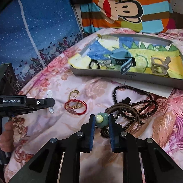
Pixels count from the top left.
* **3D dist the blue watch strap at pixel (x=122, y=60) to the white sheet at pixel (x=148, y=87):** 9 cm
* **d(the pale green flower-shaped pendant at pixel (x=100, y=119), the shallow grey tray at pixel (x=127, y=76)):** 12 cm
* **range to the blue watch strap at pixel (x=122, y=60):** 18 cm
* **farther of the shallow grey tray at pixel (x=127, y=76) and the spot at (x=134, y=46):** the spot at (x=134, y=46)
* **the pale green flower-shaped pendant at pixel (x=100, y=119) depth value:** 11 cm
* **dist the spot at (x=81, y=47) to the spot at (x=157, y=73):** 38 cm
* **d(the spot at (x=134, y=46), the spot at (x=126, y=82)):** 19 cm
* **greater camera distance (the spot at (x=126, y=82), the white sheet at pixel (x=148, y=87)):** the spot at (x=126, y=82)
